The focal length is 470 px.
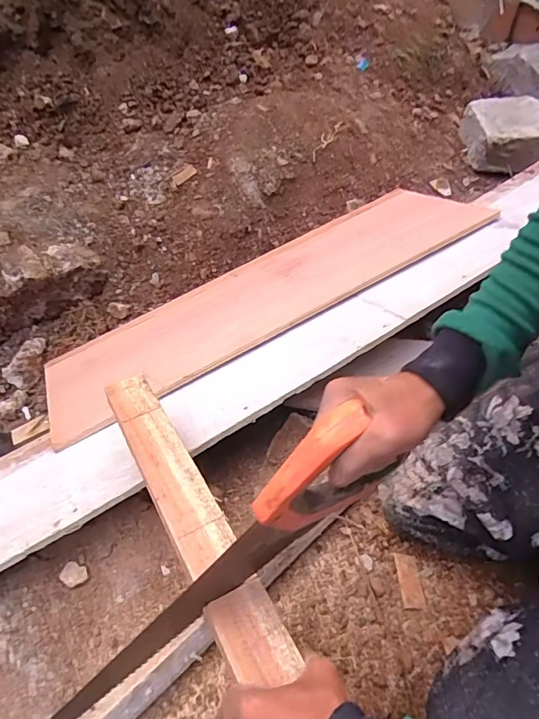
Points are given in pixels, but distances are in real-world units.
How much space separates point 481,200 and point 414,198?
16.5 centimetres

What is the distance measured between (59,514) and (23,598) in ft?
0.405

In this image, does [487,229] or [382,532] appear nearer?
[382,532]

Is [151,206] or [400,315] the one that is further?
[151,206]

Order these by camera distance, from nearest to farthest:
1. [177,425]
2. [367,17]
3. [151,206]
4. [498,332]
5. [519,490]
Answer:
[498,332] → [519,490] → [177,425] → [151,206] → [367,17]

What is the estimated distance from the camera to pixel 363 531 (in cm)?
65.1

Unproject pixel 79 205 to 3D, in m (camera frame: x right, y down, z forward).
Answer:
(-0.438, -0.354, 1.085)

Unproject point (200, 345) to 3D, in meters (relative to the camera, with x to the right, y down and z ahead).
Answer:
(-0.126, -0.025, 0.870)

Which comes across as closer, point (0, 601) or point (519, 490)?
point (519, 490)

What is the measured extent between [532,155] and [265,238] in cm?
71.8

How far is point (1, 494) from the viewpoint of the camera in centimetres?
71.3

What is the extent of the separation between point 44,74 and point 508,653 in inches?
56.46

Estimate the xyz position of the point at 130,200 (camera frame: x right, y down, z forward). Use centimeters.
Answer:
(-32.9, -37.6, 111.5)

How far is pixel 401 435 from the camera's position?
0.352 meters

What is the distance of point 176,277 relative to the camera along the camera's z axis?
3.568 ft

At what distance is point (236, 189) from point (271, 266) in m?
0.223

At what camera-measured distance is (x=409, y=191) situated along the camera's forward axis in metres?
1.191

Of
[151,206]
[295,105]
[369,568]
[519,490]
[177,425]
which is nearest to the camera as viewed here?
[519,490]

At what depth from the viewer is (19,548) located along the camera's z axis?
61.5cm

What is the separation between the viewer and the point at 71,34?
1152mm

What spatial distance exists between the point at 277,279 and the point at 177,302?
0.236 metres

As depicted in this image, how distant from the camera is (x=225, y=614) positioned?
1.426ft

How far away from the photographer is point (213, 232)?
1.108m
